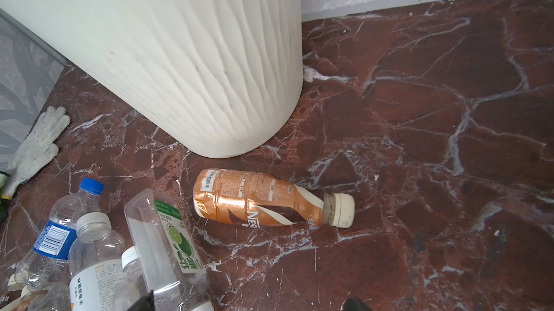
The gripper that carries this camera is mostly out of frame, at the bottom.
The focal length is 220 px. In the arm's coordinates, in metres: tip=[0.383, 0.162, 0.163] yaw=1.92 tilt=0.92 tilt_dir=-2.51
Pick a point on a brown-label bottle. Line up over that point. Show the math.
Brown-label bottle: at (240, 198)
Going straight down, the gripper lands at: (293, 292)
Gap right in the image ≈ -0.038 m
Gap up in the image ≈ 0.083 m
Image right, in the arm's axes = (cos(yaw), sin(yaw)) = (cos(1.92), sin(1.92)) = (-0.342, 0.940)
Image up, in the arm's axes = (-sin(yaw), cos(yaw)) = (-0.940, -0.342)
Move = gap right × image right + gap up × image up = -0.038 × (-0.342, 0.940) + 0.083 × (-0.940, -0.342) = (-0.065, -0.064) m
New position = tip + move = (0.383, 0.162) + (-0.065, -0.064) = (0.318, 0.098) m
Length of the move = √((-0.065)² + (-0.064)²) = 0.091 m
Lined up to begin with (within 0.02 m)? 0.091 ≥ 0.02, so no
